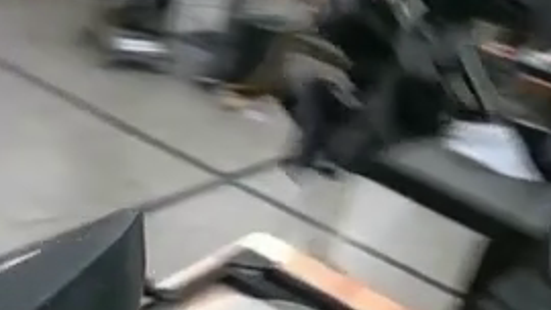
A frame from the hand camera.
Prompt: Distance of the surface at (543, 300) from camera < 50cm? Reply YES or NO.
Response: NO.

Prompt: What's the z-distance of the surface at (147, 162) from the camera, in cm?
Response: 326.8cm.

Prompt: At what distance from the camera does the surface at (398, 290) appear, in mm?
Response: 2857mm.

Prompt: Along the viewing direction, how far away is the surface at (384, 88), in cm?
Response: 47.2cm.

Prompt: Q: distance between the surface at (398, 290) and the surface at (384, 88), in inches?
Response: 98.7in.

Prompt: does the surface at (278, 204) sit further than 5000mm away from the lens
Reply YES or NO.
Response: NO.

